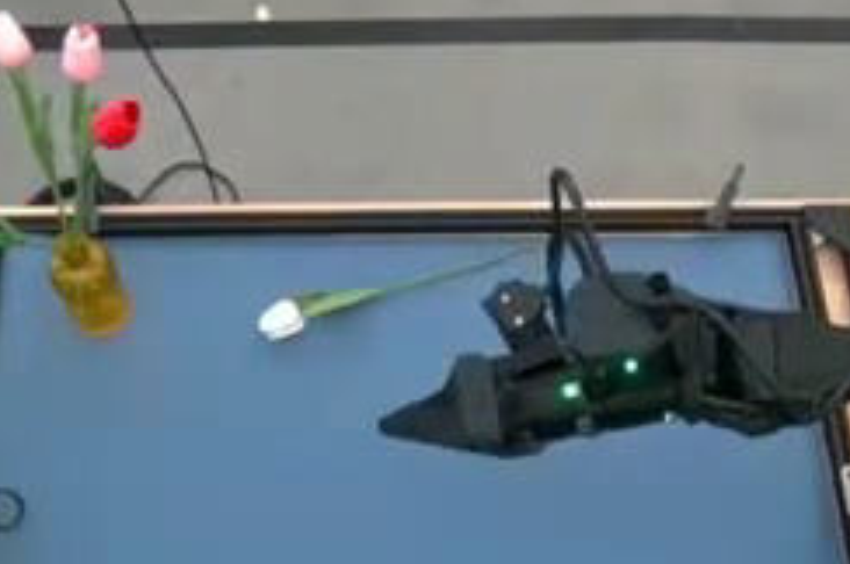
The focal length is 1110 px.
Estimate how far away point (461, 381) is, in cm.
69.0
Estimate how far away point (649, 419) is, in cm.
73.3
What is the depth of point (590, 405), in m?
0.730
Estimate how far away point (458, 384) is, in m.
0.690
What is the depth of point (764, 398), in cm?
68.8
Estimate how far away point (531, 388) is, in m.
0.742
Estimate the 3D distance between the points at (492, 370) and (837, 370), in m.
0.213
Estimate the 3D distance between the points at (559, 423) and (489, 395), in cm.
7.9
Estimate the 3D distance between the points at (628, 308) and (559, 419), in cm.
10.8
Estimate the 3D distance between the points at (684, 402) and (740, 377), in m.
0.042
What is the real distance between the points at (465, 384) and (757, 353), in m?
0.187
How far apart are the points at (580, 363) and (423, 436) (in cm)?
11.6
